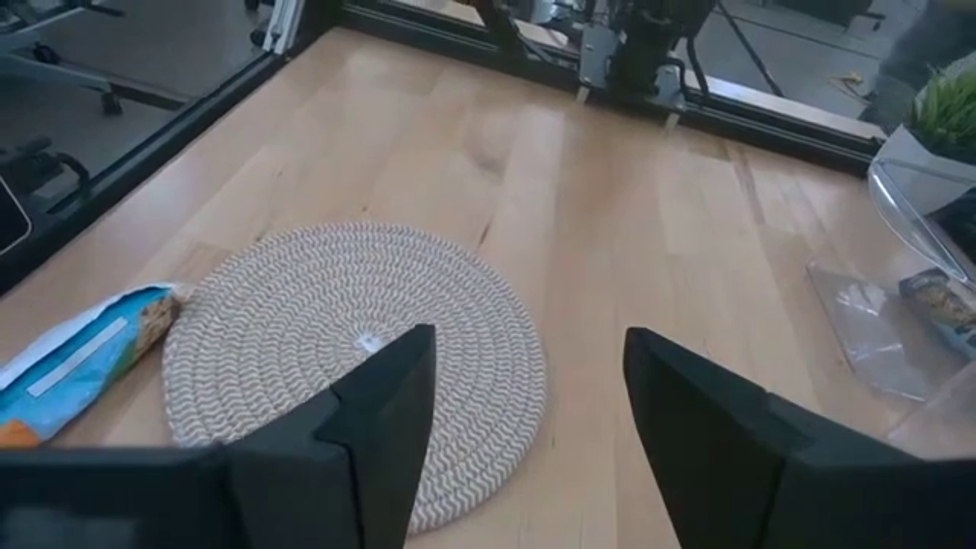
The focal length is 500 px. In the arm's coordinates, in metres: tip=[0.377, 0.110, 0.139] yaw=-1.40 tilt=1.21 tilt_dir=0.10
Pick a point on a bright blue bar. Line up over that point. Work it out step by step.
Bright blue bar: pixel (84, 354)
Going straight down, the gripper lands: below the picture
Gap right in the picture ≈ -0.170 m
Gap up in the picture ≈ 0.070 m
Picture right, in the arm's axes = (cos(yaw), sin(yaw)) = (cos(-1.40), sin(-1.40)) = (0.170, -0.985)
Picture up, in the arm's axes = (-sin(yaw), cos(yaw)) = (0.985, 0.170)
Move = gap right · picture right + gap up · picture up = -0.170 · (0.170, -0.985) + 0.070 · (0.985, 0.170) = (0.040, 0.179) m
Goal = tip + move = (0.377, 0.110) + (0.040, 0.179) = (0.417, 0.289) m
Length of the move = √(0.040² + 0.179²) = 0.183 m
Already lined up (within 0.02 m)? 0.183 ≥ 0.02, so no
